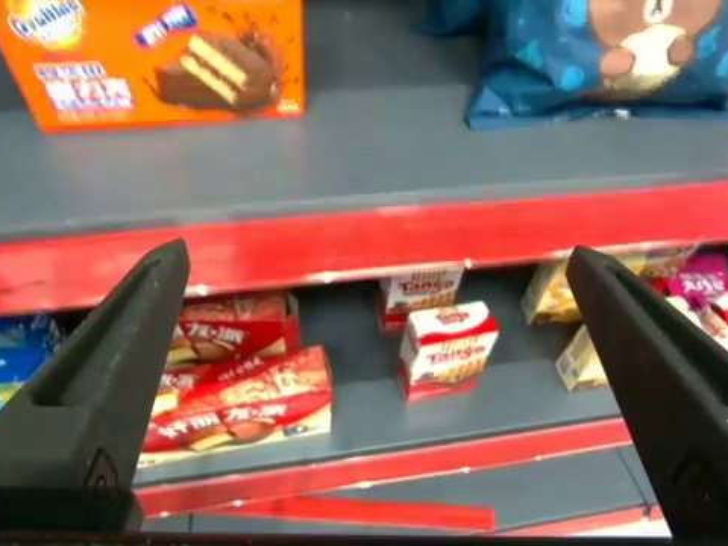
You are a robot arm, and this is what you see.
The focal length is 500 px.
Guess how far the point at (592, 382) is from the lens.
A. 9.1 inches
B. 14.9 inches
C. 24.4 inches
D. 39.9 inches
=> C
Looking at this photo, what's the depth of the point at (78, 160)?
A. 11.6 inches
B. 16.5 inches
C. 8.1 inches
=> A
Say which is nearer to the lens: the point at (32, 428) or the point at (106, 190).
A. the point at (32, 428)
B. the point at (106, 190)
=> A
